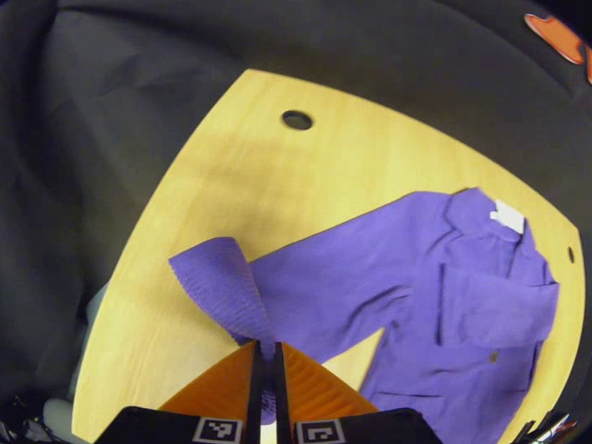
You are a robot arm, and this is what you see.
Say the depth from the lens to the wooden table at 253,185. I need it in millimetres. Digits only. 359
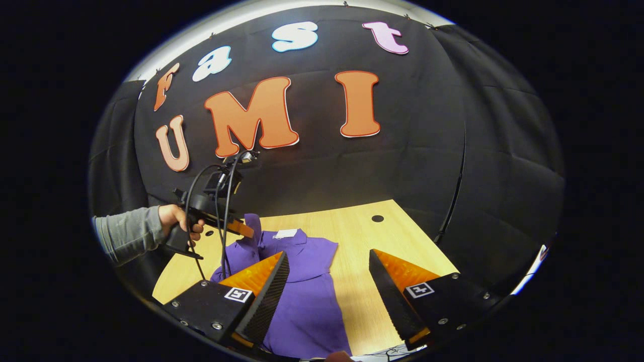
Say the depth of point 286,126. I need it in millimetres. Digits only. 522
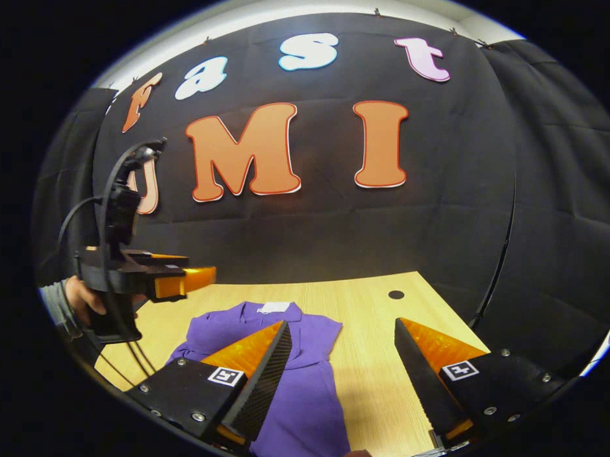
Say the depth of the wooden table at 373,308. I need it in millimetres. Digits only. 552
